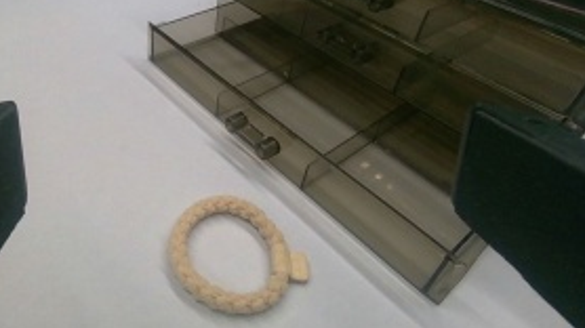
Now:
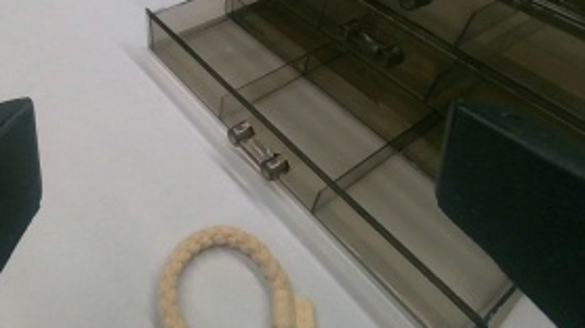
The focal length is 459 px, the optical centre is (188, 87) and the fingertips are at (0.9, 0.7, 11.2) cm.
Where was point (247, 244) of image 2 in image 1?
[247, 210]
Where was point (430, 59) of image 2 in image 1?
[396, 55]
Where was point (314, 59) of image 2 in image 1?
[297, 68]
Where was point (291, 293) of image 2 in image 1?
[286, 248]
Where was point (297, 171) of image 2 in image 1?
[287, 152]
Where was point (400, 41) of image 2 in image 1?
[370, 42]
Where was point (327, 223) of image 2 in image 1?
[314, 197]
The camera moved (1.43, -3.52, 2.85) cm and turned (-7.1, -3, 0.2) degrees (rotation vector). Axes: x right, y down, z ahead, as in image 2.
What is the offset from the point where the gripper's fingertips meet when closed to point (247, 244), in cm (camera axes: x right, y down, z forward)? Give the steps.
Match in image 1: (247, 210)
Lens distortion: small
Corrected for the turn = (247, 210) rotated by (7.1, 3, -0.2) degrees = (270, 151)
Parallax in y = 151 - 244 = -93 px
Pixels from centre = 151 - 87 = 64 px
Depth = (focal length * move down - pixels from centre * move ahead) / parallax = (459 * (-3.52) - 64 * 2.85) / (-93) = (-1615.68 - 182.4) / (-93) = -1798.08 / (-93) = 19.3 cm
Right of the camera = (x - centre x) * depth / focal length = (247 - 188) * 19.3 / 459 = 2.5 cm
Down from the camera = (y - centre y) * depth / focal length = (244 - 87) * 19.3 / 459 = 6.6 cm
Offset = (right, down, depth) - fingertips = (2.5, 6.6, 19.3) - (0.9, 0.7, 11.2) = (1.6, 5.9, 8.1) cm
Between the fingers? no
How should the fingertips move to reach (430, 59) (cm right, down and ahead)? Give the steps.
Match in image 1: (396, 55)
Lens distortion: small
Corrected for the turn = (396, 55) rotated by (7.1, 3, -0.2) degrees = (429, -5)
Parallax in y = -5 - 59 = -64 px
Pixels from centre = -5 - 87 = -92 px
Depth = (focal length * move down - pixels from centre * move ahead) / parallax = (459 * (-3.52) - (-92) * 2.85) / (-64) = (-1615.68 - (-262.2)) / (-64) = -1353.48 / (-64) = 21.1 cm
Right of the camera = (x - centre x) * depth / focal length = (430 - 188) * 21.1 / 459 = 11.1 cm
Down from the camera = (y - centre y) * depth / focal length = (59 - 87) * 21.1 / 459 = -1.3 cm
Offset = (right, down, depth) - fingertips = (11.1, -1.3, 21.1) - (0.9, 0.7, 11.2) = (10.2, -2.0, 9.9) cm
Between the fingers? no
